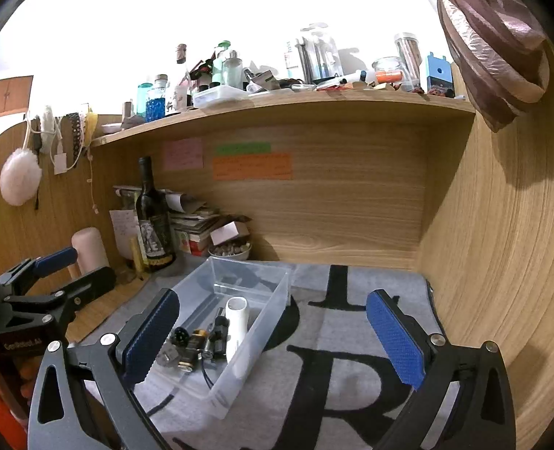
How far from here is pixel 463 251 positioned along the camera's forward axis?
25.0 cm

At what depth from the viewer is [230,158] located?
543 mm

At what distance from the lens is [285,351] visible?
0.957ft

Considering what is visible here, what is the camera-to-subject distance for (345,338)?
30.6 centimetres

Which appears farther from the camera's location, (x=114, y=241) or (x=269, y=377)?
(x=114, y=241)

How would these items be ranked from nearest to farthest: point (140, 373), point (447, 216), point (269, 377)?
1. point (140, 373)
2. point (269, 377)
3. point (447, 216)

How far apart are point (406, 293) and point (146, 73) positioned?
3.167 feet

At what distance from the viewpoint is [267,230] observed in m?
0.58

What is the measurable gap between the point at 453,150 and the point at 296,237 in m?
0.41

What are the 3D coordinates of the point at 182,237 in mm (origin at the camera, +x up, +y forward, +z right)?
(-30, 517, -232)

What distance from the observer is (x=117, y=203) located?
517mm

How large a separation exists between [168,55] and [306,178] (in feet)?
1.96

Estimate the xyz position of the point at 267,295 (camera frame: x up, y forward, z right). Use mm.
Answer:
(-132, 407, -18)

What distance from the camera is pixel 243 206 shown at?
576 mm

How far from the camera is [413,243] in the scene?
0.47m

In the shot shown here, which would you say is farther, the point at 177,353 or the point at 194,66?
the point at 194,66

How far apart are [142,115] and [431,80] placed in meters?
0.56

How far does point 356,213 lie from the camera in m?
0.50

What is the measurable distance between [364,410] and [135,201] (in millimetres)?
598

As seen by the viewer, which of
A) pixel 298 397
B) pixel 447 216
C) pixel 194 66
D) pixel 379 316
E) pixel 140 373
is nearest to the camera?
pixel 140 373

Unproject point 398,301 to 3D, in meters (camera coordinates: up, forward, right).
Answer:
(-0.145, 0.370, 0.236)

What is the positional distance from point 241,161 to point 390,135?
1.175 feet
